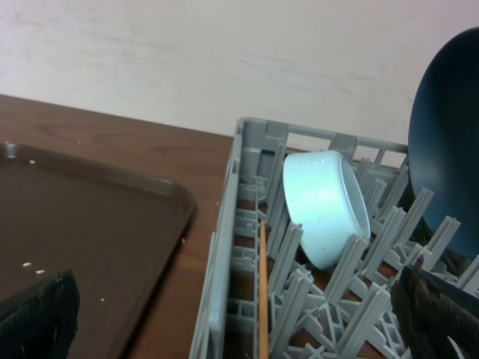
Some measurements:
<question>Give the along-axis distance from the fingertip plane to the brown serving tray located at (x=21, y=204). No need to be exact. Say it as you would aloud.</question>
<answer>Twenty-four centimetres</answer>
<question>Which side would I find the brown serving tray on relative to my fingers, left or right?</question>
<answer>Left</answer>
